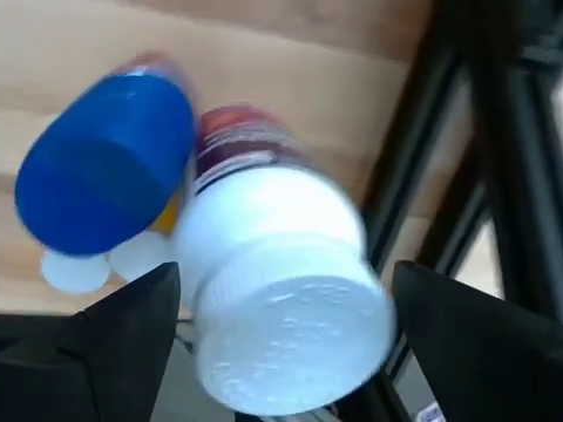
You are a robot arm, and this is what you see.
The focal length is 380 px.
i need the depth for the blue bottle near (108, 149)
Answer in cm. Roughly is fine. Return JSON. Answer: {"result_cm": 10}
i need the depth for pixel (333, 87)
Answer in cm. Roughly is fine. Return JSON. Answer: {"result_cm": 20}
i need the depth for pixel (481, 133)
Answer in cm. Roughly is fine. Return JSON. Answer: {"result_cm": 15}
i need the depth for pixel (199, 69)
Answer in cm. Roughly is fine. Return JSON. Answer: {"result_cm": 18}
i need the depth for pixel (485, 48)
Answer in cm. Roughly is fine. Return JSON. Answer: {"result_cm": 15}
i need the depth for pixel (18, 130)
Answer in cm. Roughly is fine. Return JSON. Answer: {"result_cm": 17}
